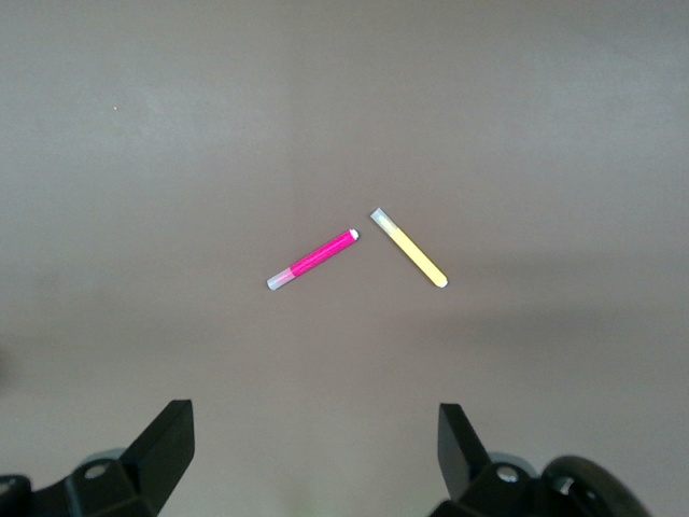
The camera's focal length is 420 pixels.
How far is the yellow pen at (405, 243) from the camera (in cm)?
54.2
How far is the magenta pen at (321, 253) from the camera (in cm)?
55.6
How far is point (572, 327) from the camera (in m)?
0.559
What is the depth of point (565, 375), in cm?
57.3
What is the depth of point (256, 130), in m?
0.511
